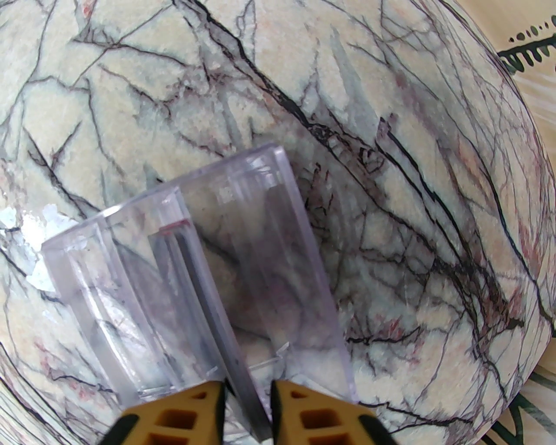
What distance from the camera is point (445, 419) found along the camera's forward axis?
0.584ft

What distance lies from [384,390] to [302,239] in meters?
0.130

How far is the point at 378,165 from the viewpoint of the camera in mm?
152

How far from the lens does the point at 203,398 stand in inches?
2.85

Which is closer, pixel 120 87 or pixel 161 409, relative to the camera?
pixel 161 409

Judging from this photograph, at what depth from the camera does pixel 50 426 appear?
14.6 cm

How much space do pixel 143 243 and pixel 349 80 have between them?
146 mm

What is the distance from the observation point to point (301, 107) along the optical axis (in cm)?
14.6

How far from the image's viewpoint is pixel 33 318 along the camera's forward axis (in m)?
0.140

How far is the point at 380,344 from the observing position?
0.161 meters

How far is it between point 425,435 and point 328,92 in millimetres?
303

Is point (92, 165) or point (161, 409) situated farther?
point (92, 165)

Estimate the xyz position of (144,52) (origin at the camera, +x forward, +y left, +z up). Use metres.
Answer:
(0.136, 0.060, 0.098)

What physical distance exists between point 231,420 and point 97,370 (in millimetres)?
91

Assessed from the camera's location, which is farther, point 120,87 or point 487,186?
point 487,186

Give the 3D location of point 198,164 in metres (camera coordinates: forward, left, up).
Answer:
(0.144, 0.026, 0.031)

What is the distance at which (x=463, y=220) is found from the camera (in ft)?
0.527
